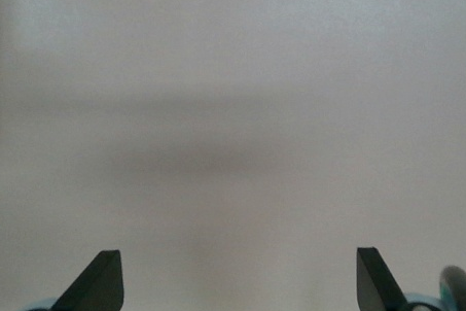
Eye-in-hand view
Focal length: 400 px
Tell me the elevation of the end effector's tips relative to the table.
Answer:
The tips are 0.474 m up.
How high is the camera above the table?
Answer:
It's 0.624 m up.
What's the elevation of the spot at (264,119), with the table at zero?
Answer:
Its height is 0.000 m.
